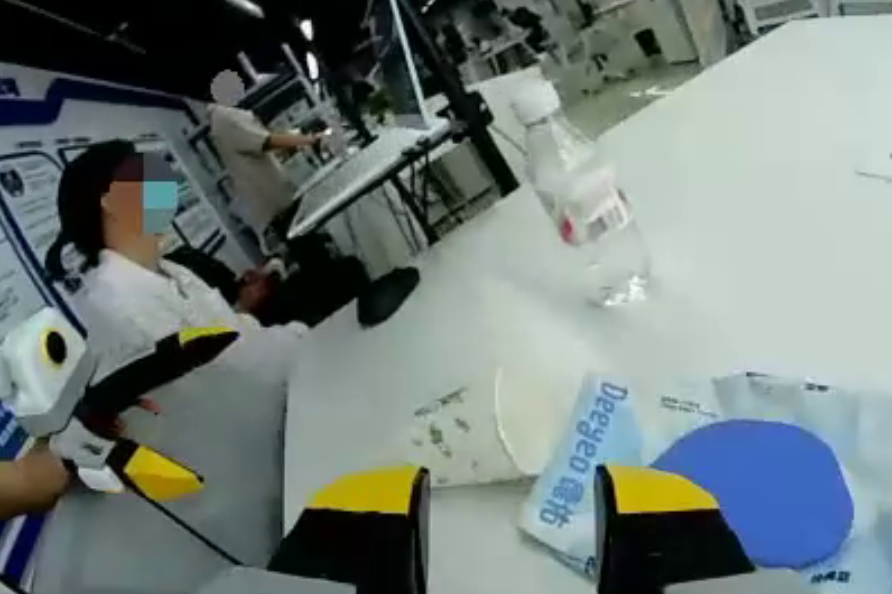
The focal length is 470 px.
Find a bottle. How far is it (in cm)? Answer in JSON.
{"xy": [574, 184], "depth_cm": 31.3}
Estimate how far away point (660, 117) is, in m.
0.683
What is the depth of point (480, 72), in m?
5.257
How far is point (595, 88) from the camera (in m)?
4.602
